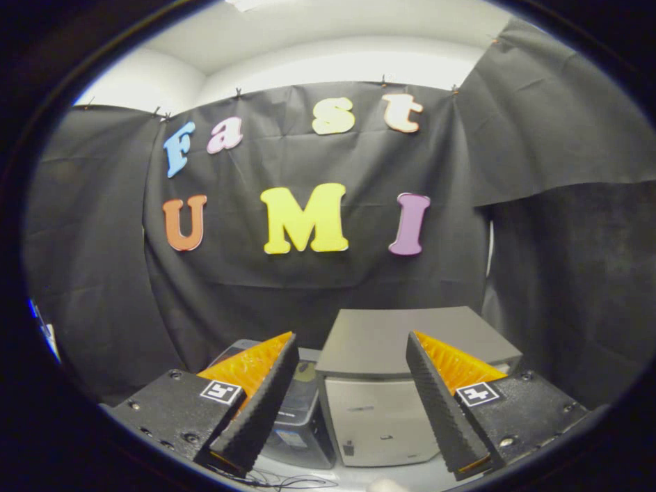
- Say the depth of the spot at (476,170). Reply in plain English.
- 69.1 centimetres from the camera.
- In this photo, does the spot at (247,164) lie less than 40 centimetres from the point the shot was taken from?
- Nope.
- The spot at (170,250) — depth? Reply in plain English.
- 100.4 centimetres, roughly.
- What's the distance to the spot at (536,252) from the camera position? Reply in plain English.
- I'd estimate 46.9 centimetres.
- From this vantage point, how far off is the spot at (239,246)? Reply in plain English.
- Looks like 95.8 centimetres.
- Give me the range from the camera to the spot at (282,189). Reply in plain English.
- It's about 90.1 centimetres away.
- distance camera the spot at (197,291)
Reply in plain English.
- Roughly 101.4 centimetres.
